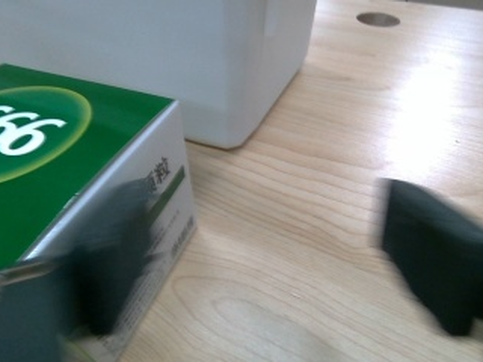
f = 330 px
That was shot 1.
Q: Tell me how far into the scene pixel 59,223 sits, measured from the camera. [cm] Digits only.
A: 7.8
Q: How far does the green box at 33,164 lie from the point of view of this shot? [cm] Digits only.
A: 9.1
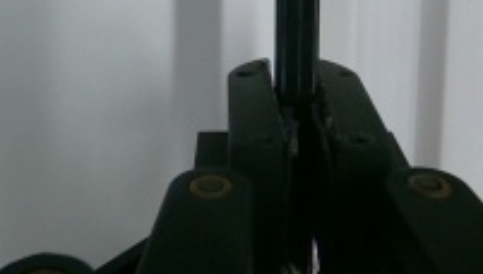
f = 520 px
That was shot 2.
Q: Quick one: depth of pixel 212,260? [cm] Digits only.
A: 6.0
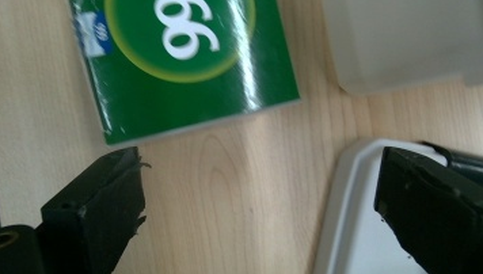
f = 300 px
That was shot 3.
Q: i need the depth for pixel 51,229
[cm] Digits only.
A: 6.1
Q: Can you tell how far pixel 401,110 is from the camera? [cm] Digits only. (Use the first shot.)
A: 24.6
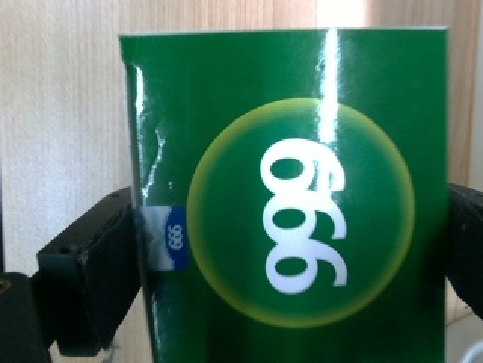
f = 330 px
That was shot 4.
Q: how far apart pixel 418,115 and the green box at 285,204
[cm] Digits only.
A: 3.8
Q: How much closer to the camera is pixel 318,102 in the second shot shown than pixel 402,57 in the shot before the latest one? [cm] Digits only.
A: 4.1
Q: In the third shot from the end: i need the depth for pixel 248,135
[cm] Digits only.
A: 8.1
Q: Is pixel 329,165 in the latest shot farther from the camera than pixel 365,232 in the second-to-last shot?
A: No.
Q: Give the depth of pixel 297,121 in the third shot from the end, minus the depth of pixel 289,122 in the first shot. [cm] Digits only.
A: -14.1
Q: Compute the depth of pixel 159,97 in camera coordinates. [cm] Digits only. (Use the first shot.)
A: 11.8
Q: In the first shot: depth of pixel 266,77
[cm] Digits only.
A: 20.2
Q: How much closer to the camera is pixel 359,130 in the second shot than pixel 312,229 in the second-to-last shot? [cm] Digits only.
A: 11.4
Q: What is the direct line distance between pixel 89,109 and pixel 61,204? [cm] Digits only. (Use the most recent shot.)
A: 4.4
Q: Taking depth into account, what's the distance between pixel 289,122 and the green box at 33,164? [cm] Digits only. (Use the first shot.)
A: 17.4
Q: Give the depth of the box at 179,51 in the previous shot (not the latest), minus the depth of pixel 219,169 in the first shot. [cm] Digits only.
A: -9.2
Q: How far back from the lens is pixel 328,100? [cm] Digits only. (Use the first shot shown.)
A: 25.7
